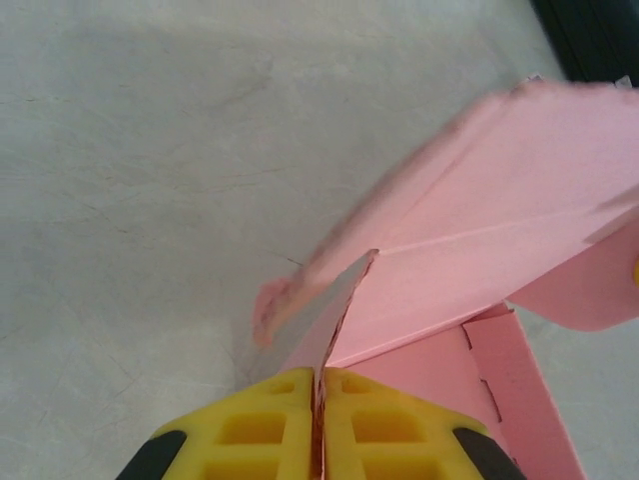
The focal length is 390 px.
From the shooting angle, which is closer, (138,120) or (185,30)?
(138,120)

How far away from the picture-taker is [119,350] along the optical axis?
177 millimetres

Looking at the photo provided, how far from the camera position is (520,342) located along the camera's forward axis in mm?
213

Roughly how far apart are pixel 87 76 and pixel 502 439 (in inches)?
12.26

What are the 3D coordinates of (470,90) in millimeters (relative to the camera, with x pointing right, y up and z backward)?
(133, 128, -330)

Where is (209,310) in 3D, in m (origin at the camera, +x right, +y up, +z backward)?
(-0.053, -0.035, -0.197)

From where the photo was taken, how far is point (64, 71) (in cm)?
20.9

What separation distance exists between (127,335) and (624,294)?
222mm

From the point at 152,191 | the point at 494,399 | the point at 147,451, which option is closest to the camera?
the point at 147,451

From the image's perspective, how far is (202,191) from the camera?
0.216 metres

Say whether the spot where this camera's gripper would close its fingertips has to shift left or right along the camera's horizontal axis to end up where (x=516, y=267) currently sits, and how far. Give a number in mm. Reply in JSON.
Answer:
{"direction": "right", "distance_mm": 81}

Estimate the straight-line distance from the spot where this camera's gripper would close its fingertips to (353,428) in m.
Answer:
0.026

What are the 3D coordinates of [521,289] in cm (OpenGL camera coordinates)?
(10.7, -2.5, -20.1)

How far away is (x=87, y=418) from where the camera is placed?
165mm

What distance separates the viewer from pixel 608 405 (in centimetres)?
27.4

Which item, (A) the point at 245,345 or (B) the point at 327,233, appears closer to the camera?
(A) the point at 245,345

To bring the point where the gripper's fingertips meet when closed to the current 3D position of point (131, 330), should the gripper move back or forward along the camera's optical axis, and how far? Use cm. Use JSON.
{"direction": "forward", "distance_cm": 8.9}

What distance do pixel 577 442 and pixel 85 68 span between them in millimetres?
377

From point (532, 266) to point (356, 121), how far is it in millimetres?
156

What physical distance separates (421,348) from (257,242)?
0.370 feet

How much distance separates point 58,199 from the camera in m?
0.188

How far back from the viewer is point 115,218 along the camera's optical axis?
19.5cm

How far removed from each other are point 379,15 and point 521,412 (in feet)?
0.997

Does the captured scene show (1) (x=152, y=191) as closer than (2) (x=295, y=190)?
Yes

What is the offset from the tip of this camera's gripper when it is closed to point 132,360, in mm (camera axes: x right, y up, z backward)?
(-84, -19, -85)

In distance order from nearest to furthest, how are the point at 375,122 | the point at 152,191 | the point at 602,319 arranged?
the point at 602,319, the point at 152,191, the point at 375,122

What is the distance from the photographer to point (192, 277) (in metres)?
0.200
